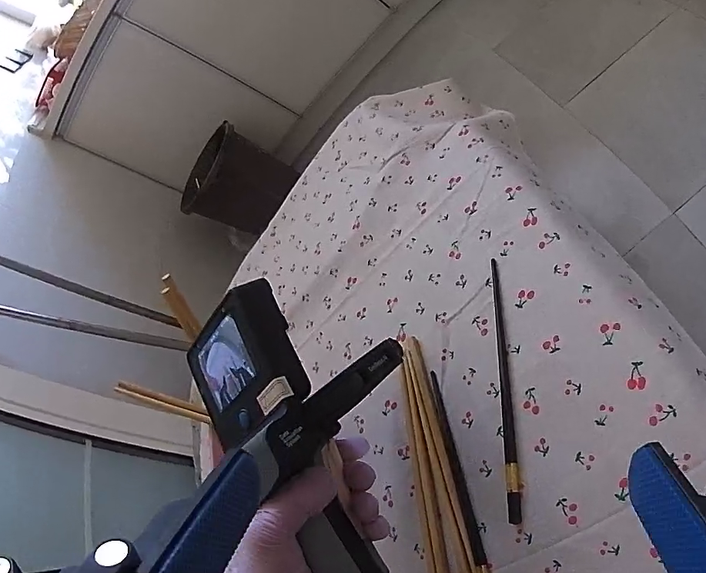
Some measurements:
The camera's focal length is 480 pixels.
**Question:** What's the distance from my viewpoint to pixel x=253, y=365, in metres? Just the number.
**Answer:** 0.257

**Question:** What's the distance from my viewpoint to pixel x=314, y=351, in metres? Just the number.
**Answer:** 0.518

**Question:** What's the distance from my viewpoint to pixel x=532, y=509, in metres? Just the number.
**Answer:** 0.260

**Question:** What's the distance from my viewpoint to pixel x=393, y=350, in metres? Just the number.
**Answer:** 0.292

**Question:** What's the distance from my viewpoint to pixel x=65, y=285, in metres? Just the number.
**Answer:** 0.807

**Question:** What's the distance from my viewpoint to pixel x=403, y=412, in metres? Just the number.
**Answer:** 0.381

